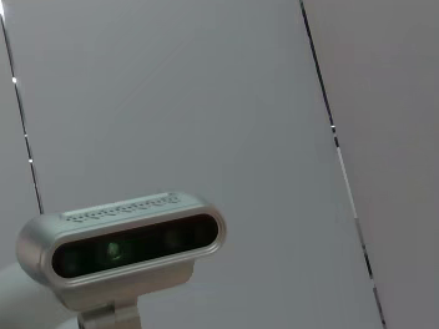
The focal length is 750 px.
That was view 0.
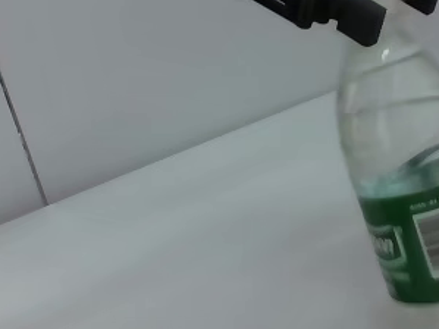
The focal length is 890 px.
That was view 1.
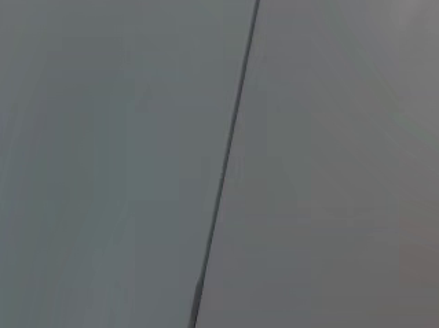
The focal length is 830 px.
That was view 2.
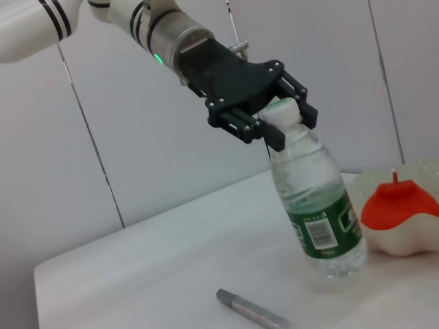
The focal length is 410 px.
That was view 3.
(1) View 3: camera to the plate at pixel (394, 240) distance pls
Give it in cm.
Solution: 42.5 cm
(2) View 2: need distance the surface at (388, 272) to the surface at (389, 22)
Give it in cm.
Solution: 14.6 cm
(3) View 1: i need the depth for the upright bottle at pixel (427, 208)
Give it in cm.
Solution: 40.5 cm
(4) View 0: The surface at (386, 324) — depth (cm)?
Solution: 98.1 cm
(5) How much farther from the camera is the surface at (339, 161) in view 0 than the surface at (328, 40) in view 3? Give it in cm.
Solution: 23.5 cm
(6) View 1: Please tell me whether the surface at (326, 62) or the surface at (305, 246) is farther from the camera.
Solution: The surface at (326, 62)
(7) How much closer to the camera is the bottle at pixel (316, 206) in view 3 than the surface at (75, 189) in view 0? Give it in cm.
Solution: 51.6 cm
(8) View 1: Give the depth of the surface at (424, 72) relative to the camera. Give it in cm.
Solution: 40.3 cm
